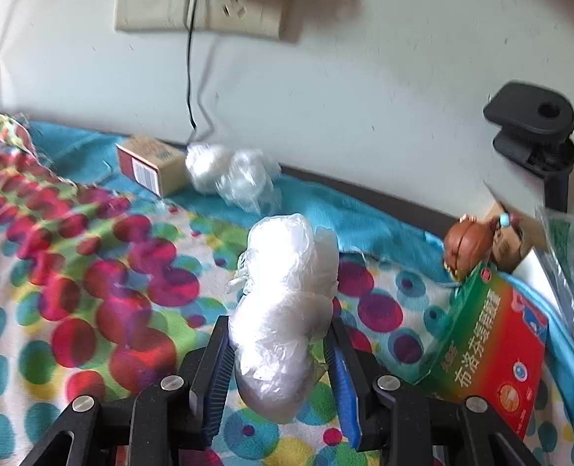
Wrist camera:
how much further is the point at (x=66, y=72) than the small carton at (x=152, y=160) from the cam
No need to be exact.
Answer: ~5 cm
Using depth, how far is the small carton at (x=152, y=160) from the point at (x=230, y=389)? No need to be exact.
Answer: ~16 cm
need distance the point at (x=36, y=163) to the point at (x=303, y=265)
No need to be exact.
Answer: ~30 cm
Along the viewing direction, how far away is the point at (x=303, y=265)? No need to be exact.
Answer: ~10 cm
The point at (x=36, y=163) closer than 41 cm to the lens? Write 1 for yes and 0 for no.
Answer: 1
What distance separates the point at (x=230, y=389) from the camera? No need to be exact.
Answer: ~12 cm
What distance separates the point at (x=284, y=255) from the camera? No need to be exact.
Answer: ~10 cm
